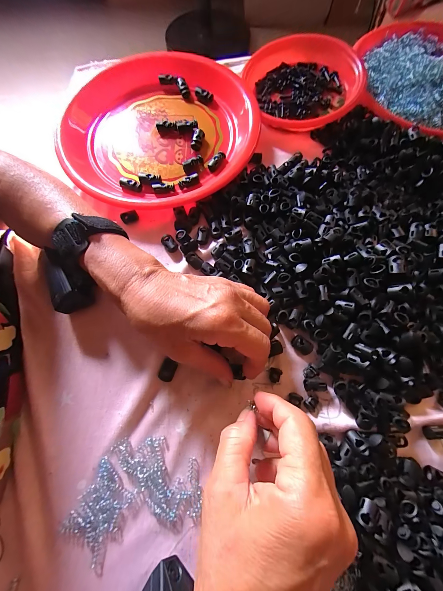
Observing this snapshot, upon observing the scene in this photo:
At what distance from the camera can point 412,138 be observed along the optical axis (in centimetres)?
28.3

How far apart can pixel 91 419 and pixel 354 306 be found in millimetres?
278

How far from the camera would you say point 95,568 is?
0.195 meters

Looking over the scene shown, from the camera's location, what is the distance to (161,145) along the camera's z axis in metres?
0.320

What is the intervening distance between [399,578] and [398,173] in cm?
38.2

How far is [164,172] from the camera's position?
1.010ft

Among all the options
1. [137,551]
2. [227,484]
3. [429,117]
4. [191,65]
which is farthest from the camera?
[191,65]

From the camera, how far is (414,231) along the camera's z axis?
25.8 centimetres

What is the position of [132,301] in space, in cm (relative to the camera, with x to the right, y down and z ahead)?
(-7.0, 0.5, 18.5)

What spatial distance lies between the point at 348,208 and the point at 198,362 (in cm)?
23.7

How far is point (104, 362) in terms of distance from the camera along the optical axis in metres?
0.244

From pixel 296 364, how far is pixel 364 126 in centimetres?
30.7

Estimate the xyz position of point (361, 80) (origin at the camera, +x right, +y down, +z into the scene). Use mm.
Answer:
(176, -270, 295)

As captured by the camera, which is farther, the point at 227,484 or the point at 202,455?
the point at 202,455

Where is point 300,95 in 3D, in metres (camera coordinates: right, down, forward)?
(0.111, -0.278, 0.328)

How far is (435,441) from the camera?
218mm

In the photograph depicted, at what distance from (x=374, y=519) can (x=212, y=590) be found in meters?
0.150

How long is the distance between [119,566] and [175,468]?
82 mm

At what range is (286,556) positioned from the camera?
0.108m

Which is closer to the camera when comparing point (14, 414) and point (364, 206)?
point (14, 414)

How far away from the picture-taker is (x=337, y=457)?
208mm

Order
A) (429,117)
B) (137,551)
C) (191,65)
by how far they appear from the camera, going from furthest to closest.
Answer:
(191,65)
(429,117)
(137,551)

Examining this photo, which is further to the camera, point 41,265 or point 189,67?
point 189,67
